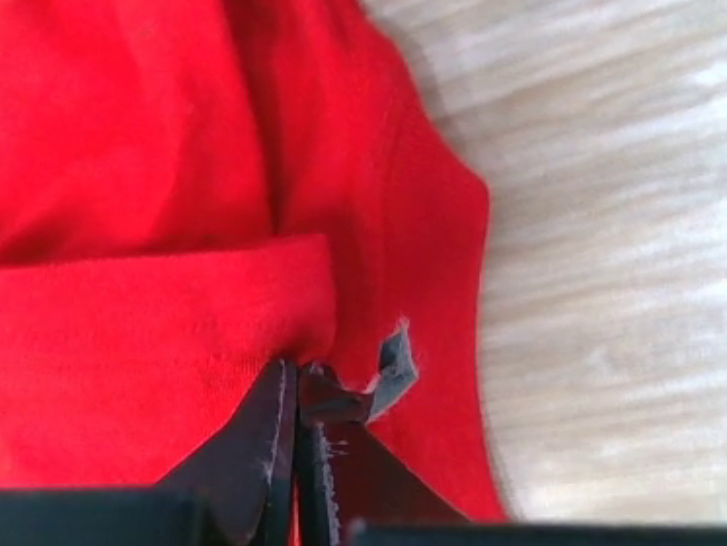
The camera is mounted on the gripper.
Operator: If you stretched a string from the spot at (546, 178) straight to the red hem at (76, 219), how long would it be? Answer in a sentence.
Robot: Measured point to point, the spot at (546, 178) and the red hem at (76, 219) are 9.3 centimetres apart.
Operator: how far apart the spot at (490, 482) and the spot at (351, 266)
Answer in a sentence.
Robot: The straight-line distance between the spot at (490, 482) and the spot at (351, 266) is 5.4 centimetres.
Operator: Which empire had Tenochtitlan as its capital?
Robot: The Aztec Empire
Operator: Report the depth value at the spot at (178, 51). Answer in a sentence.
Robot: From the viewpoint of this photo, the spot at (178, 51) is 13.6 centimetres away.
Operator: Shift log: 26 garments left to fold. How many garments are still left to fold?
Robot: 26 garments
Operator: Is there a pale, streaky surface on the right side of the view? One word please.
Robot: Yes
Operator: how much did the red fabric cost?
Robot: Can't tell the price of the red fabric from a photo.
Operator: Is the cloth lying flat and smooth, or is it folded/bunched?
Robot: It's folded and bunched, with overlapping layers.
